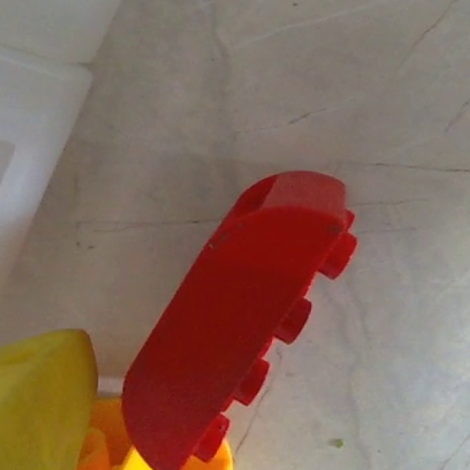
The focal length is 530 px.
Operator: Does the red lego at (239, 300) appear on the right-hand side relative to the gripper?
A: Yes
B: No
Robot: B
Operator: I'd like to know the vertical offset, gripper frame, from my fingers' line to the red lego at (239, 300).
Robot: Up: 0.8 cm.
Operator: how far forward along the gripper's axis is the red lego at (239, 300) relative to the finger tips
Robot: 0.6 cm.
